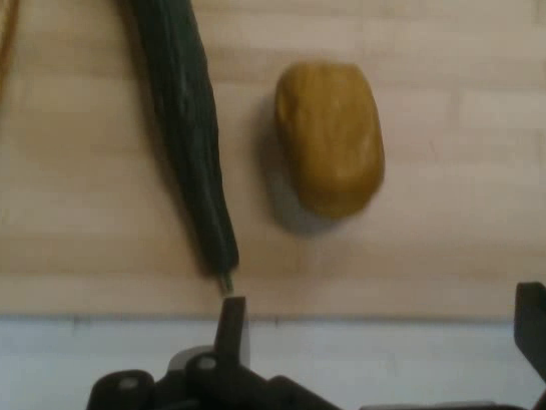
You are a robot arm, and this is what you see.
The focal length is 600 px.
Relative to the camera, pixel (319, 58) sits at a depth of 389 millimeters.
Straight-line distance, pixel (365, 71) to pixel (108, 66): 160 millimeters.
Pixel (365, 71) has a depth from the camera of 390 millimeters.
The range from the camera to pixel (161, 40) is 338 millimeters.
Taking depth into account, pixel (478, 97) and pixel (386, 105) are 61 millimeters apart.
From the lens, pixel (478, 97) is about 393 millimeters away.
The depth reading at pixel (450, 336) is 354 millimeters.
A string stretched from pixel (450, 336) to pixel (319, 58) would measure 188 millimeters.
